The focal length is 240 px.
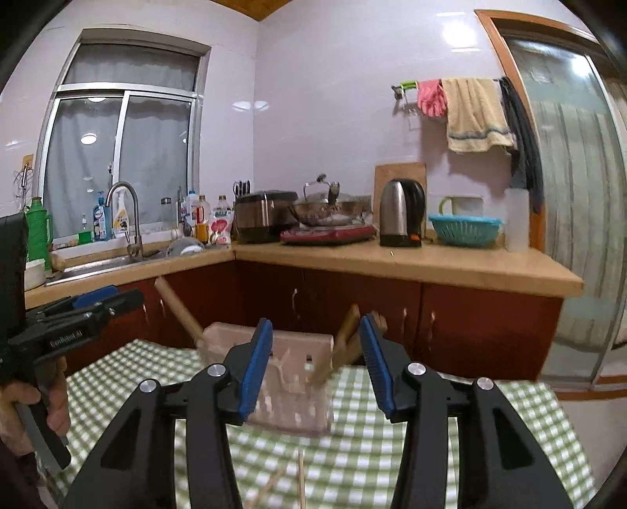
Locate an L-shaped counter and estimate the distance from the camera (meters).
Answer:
(431, 266), 0.487 meters

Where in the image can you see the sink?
(98, 266)

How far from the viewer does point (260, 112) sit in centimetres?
150.8

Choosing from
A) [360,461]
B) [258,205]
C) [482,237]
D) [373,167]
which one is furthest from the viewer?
[373,167]

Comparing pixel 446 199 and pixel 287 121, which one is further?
pixel 287 121

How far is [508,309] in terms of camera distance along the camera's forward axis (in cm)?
39.4

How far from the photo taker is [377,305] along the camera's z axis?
0.602 m

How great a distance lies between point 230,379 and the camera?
0.076 meters

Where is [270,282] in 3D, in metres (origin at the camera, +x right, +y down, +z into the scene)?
(-0.159, 0.067, 0.842)

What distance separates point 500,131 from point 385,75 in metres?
0.665

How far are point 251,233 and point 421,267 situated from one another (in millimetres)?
755

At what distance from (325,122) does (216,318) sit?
1166 millimetres

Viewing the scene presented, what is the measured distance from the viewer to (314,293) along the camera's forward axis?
0.723 meters

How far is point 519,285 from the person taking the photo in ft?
1.183

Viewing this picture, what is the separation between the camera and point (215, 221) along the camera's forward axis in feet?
3.847

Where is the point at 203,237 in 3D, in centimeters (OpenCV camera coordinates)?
(-58.3, -14.0, 116.1)

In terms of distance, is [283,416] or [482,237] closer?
[283,416]

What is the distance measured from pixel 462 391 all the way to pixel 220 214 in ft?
4.219

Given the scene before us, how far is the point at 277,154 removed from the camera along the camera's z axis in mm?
1466

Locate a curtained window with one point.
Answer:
[121, 165]
